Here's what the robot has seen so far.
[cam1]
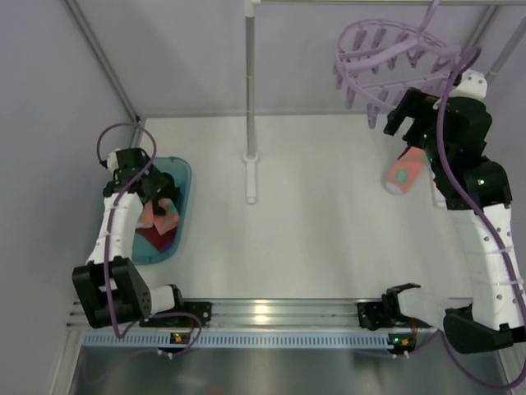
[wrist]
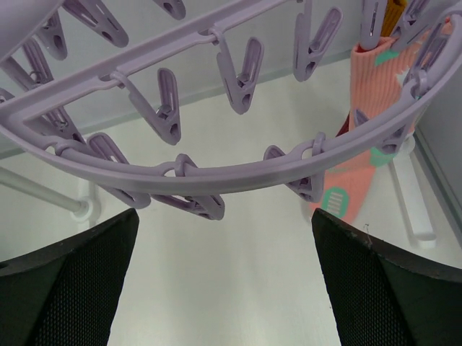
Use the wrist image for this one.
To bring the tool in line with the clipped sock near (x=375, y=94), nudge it right.
